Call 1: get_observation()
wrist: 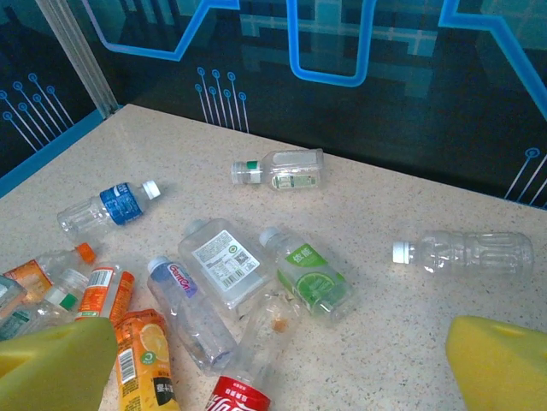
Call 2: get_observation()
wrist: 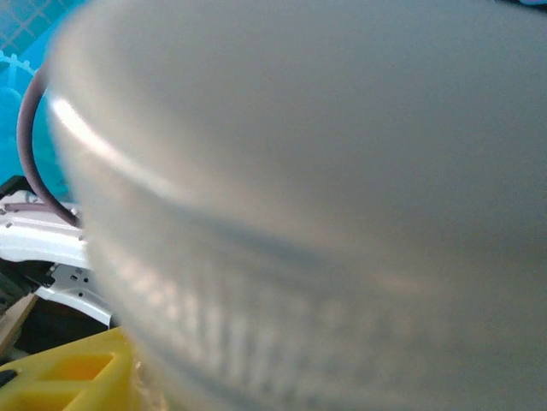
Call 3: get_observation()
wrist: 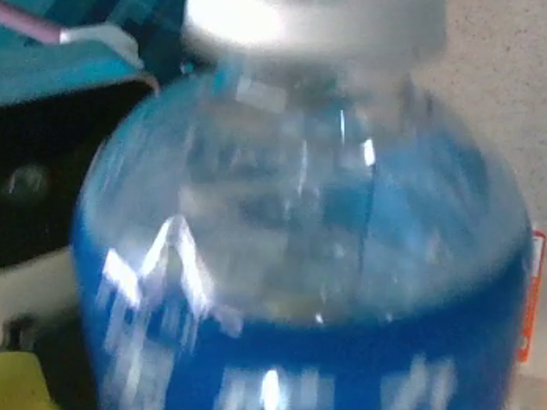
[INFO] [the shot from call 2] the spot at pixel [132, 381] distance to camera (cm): 6.6
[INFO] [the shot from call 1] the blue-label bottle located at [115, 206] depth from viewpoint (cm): 54.4
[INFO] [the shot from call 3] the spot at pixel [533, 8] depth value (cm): 51.8
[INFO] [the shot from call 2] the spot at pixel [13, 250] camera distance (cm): 34.8
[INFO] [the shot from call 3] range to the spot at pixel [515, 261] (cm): 6.8
